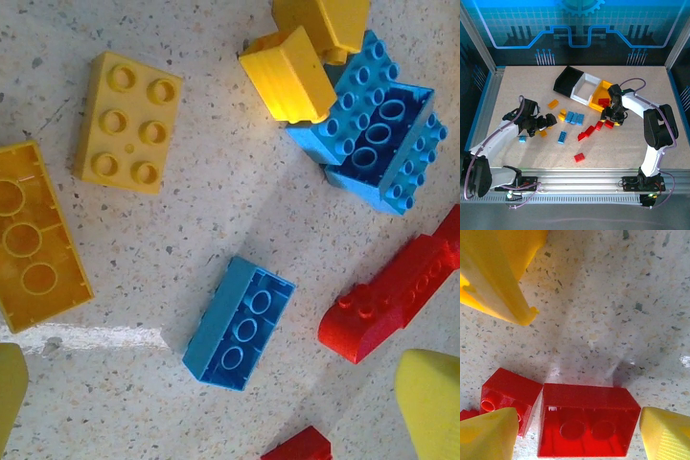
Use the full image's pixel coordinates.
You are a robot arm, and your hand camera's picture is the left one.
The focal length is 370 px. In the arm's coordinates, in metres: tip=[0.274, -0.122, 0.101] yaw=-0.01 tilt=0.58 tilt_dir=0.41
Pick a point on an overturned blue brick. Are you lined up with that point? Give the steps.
Overturned blue brick: pixel (238, 322)
Spot straight below the gripper: (107, 262)
Gap right in the picture ≈ 0.058 m
Gap up in the picture ≈ -0.035 m
Picture right, in the arm's axes = (cos(yaw), sin(yaw)) = (cos(-0.01), sin(-0.01)) = (1.000, -0.010)
Picture up, in the arm's axes = (-sin(yaw), cos(yaw)) = (0.010, 1.000)
Move = gap right × picture right + gap up × picture up = 0.058 × (1.000, -0.010) + (-0.035) × (0.010, 1.000) = (0.058, -0.036) m
New position = tip + move = (0.274, -0.122) + (0.058, -0.036) = (0.332, -0.158) m
Length of the move = √(0.058² + (-0.036)²) = 0.068 m
Lined up (within 0.02 m)? 0.068 ≥ 0.02, so no
